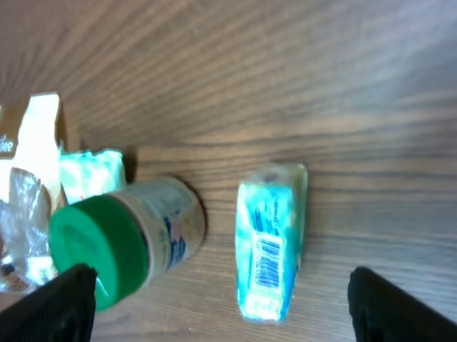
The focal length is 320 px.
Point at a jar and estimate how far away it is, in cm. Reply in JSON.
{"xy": [128, 232], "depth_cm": 17.8}
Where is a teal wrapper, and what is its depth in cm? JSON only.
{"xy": [270, 219], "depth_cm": 15.1}
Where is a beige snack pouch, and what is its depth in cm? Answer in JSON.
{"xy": [26, 132], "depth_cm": 30.6}
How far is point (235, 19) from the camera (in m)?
0.193
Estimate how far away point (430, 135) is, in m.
0.152
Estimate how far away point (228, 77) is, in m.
0.203
